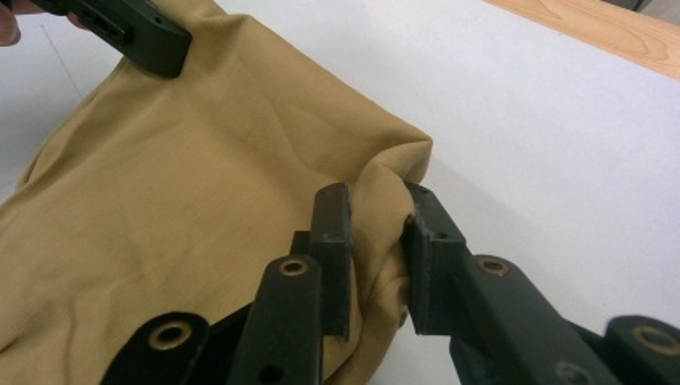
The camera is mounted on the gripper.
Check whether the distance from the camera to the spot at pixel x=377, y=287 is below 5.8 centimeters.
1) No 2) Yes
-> 1
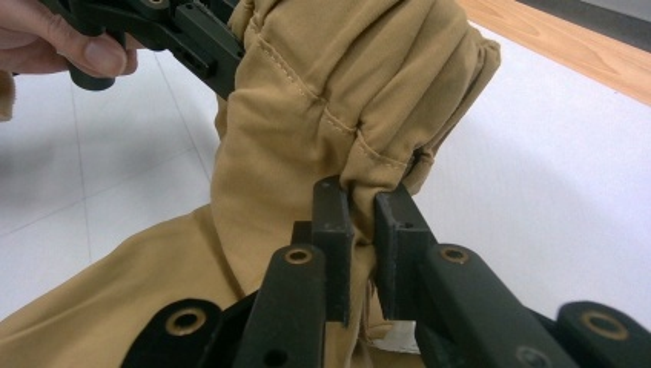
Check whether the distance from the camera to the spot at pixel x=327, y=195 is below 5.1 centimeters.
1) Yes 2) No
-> 2
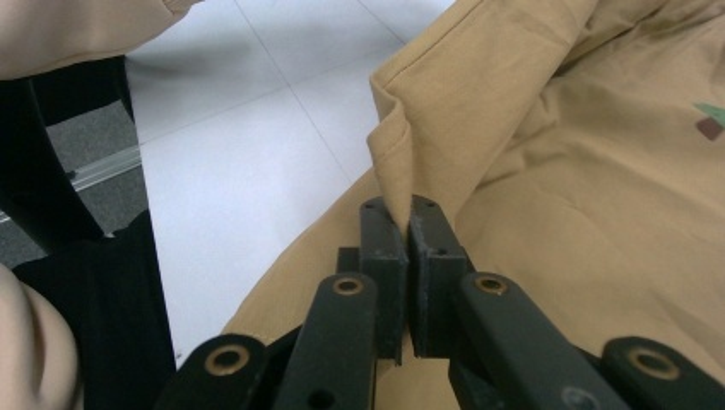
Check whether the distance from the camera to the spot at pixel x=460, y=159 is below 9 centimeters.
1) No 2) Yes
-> 1
